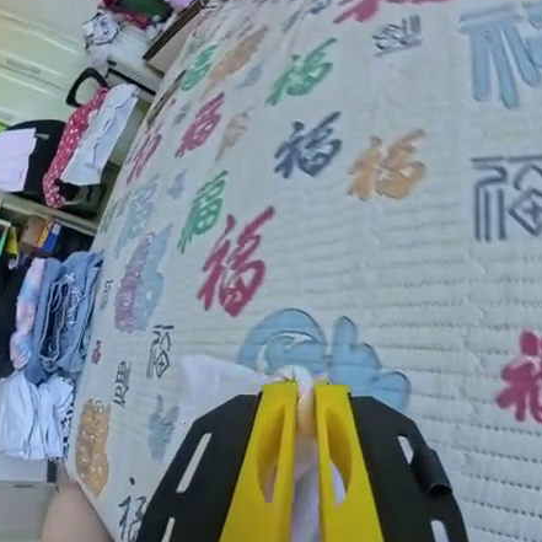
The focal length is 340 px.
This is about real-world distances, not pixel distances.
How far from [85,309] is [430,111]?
0.68 m

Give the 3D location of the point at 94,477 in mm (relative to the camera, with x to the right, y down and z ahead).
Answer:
(-303, 308, 453)

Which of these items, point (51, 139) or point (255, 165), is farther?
point (51, 139)

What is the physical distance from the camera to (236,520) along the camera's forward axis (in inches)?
2.32

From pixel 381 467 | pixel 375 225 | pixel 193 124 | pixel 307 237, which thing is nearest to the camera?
pixel 381 467

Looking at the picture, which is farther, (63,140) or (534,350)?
(63,140)

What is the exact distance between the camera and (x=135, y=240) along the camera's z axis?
23.29 inches

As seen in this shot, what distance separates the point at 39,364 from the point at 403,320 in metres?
0.68

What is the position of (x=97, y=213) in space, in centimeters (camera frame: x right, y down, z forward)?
(-116.8, -45.6, 228.0)

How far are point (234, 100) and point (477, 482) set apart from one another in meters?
0.55

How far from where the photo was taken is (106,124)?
4.258 ft

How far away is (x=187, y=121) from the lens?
64.0 centimetres

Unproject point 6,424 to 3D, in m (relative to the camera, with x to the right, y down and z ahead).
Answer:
(-0.598, 0.277, 0.589)

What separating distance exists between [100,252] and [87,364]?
281mm

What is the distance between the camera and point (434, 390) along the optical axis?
15.8cm

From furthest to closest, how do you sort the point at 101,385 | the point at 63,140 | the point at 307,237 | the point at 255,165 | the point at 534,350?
the point at 63,140 → the point at 101,385 → the point at 255,165 → the point at 307,237 → the point at 534,350

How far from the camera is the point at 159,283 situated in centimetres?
45.0

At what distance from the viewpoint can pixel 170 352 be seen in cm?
36.8

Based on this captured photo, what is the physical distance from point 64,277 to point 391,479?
75.4cm

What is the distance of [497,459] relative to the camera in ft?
0.39

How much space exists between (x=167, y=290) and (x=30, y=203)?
2.10m

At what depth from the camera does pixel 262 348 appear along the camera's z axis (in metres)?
0.26

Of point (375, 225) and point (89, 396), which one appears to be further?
point (89, 396)
